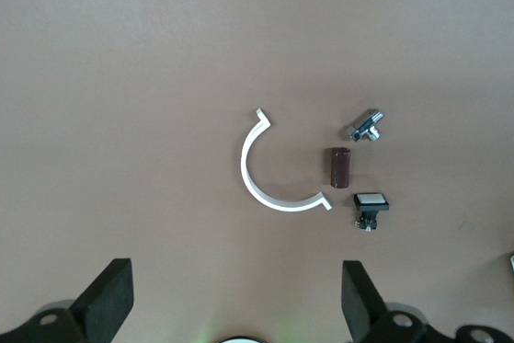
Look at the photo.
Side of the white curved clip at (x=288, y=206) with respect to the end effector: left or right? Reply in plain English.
Confirmed: right.
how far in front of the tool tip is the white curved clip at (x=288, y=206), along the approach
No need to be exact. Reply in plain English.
The white curved clip at (x=288, y=206): 418 millimeters.
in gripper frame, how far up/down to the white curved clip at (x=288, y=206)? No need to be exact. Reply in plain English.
You'd move 75 millimeters down.
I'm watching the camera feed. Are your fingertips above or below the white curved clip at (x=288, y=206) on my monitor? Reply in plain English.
In the photo, the fingertips are below the white curved clip at (x=288, y=206).
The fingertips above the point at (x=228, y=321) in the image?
Yes.
